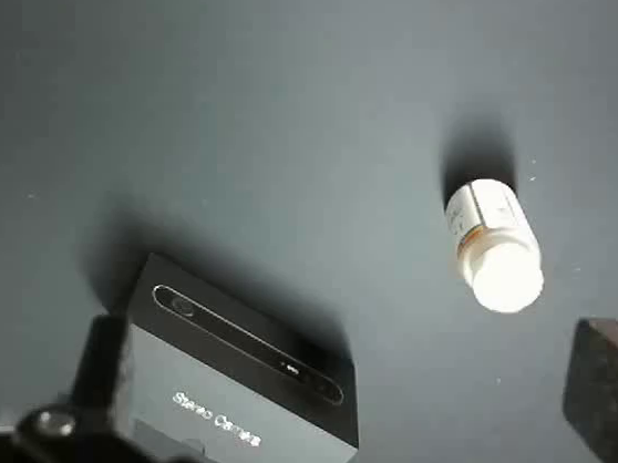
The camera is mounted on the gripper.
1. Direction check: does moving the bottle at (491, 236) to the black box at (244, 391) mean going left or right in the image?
left
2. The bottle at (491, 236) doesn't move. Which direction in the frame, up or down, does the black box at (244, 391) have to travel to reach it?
up
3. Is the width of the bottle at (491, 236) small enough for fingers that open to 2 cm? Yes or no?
no
